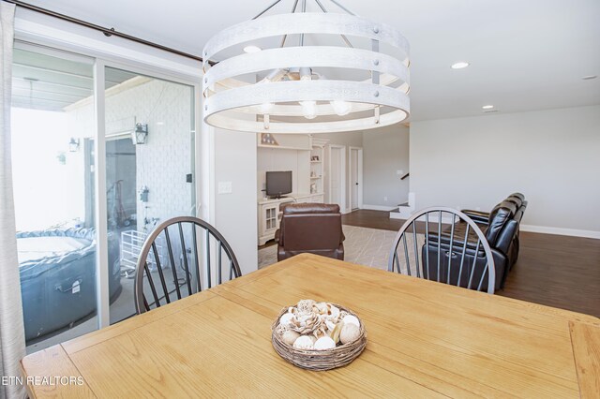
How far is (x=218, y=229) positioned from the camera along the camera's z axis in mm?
3057

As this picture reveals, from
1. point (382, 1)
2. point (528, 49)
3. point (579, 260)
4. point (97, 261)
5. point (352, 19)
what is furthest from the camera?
point (579, 260)

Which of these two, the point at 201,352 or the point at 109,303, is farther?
the point at 109,303

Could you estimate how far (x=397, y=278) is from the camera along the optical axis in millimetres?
1481

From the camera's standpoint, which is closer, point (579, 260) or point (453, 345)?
point (453, 345)

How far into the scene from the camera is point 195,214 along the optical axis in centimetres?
300

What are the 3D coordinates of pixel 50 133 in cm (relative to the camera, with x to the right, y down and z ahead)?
(-168, -45, 208)

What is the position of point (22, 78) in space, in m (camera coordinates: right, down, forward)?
(-1.75, -0.76, 1.94)

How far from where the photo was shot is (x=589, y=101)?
17.2 feet

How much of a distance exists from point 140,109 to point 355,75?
2.19 metres

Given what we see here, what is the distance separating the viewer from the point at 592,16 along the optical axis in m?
2.22

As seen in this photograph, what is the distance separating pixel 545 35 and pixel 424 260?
90.2 inches

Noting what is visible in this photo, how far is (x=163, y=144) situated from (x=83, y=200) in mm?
794

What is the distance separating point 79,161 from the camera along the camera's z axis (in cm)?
222

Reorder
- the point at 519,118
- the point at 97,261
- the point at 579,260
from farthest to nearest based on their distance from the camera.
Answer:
1. the point at 519,118
2. the point at 579,260
3. the point at 97,261

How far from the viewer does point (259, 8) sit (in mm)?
2027

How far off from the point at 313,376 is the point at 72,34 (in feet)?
8.31

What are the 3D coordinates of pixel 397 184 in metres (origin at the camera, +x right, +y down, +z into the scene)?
(2.95, -0.44, 9.38)

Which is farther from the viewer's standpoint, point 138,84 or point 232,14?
point 138,84

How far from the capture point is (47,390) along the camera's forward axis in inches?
30.5

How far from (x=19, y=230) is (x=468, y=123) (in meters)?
7.70

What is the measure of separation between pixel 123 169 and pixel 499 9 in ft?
9.78

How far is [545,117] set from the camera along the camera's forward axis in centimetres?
608
